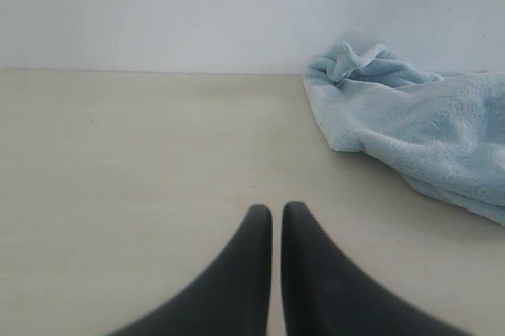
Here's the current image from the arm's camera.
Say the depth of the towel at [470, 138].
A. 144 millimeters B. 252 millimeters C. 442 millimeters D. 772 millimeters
C.
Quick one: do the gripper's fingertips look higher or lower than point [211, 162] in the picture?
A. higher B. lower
B.
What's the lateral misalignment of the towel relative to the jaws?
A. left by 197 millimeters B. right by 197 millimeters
B.
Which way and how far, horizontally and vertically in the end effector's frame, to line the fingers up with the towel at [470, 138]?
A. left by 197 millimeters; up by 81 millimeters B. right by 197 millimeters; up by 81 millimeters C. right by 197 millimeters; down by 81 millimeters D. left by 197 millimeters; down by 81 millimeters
C.
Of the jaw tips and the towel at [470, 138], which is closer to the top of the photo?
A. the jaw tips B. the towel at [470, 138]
B.
